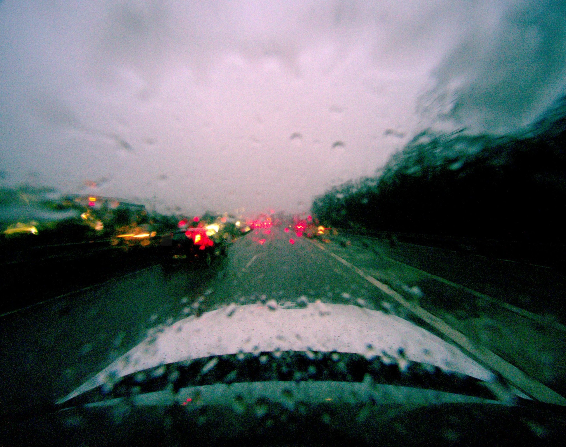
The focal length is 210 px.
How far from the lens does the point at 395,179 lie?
1347 inches

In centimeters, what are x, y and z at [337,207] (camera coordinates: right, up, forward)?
(495, 146, 2079)

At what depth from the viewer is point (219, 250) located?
9173 millimetres

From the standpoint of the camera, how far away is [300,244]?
21.2m

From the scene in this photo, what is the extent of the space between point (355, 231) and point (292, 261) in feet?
74.9

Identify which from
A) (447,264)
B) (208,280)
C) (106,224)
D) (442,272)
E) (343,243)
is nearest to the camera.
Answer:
(208,280)

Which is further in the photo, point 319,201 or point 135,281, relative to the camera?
point 319,201

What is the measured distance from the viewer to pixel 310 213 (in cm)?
2128

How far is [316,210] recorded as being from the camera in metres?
21.2

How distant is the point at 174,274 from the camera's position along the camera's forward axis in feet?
20.0

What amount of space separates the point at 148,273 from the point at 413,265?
8214 mm

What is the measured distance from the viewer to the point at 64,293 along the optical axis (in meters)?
5.02

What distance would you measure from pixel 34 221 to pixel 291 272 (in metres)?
66.7

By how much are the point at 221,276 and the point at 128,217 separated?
2862 centimetres

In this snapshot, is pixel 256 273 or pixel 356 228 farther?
pixel 356 228

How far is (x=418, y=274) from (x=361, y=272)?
1635 mm

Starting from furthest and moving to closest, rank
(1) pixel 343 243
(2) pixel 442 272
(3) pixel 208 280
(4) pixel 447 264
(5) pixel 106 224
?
(5) pixel 106 224 → (1) pixel 343 243 → (4) pixel 447 264 → (2) pixel 442 272 → (3) pixel 208 280

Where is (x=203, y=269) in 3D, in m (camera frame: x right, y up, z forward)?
(-2.82, -1.56, 7.17)

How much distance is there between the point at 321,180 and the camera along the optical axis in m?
20.9

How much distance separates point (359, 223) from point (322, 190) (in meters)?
11.1

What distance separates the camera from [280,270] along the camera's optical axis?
6.82 meters

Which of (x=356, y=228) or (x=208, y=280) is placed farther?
(x=356, y=228)

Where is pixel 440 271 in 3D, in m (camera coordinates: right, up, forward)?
(4.62, -1.46, 6.38)
